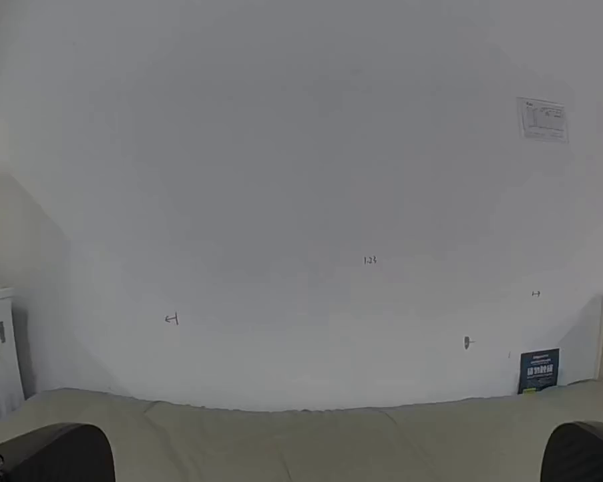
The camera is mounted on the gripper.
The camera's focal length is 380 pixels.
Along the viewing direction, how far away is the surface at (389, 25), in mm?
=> It's 1179 millimetres away.
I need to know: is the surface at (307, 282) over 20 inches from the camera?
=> Yes
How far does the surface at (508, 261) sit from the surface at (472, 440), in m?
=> Approximately 0.624 metres.
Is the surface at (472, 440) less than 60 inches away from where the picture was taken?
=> Yes
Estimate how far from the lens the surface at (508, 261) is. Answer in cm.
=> Roughly 116.7 centimetres from the viewpoint.
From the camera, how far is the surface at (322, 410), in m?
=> Somewhere near 1.098 metres.
